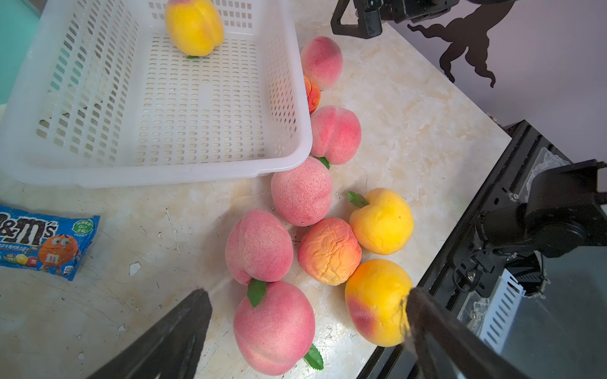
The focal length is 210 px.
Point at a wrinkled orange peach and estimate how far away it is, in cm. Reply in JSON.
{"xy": [329, 253], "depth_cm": 23.1}
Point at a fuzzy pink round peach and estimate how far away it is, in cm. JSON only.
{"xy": [260, 245], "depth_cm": 21.0}
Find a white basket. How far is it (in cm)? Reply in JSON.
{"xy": [121, 113], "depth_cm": 28.3}
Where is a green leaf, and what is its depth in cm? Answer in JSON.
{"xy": [256, 294], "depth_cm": 19.9}
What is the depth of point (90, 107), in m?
0.24
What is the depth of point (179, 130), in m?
0.31
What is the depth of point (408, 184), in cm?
36.8
